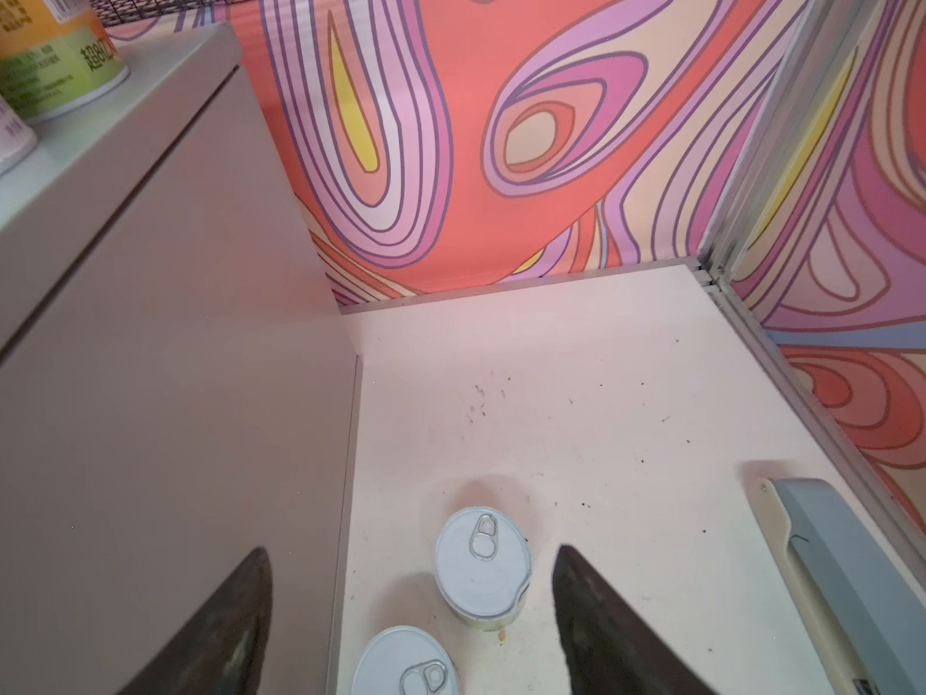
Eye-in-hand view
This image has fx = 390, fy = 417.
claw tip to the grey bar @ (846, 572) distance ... 35 cm
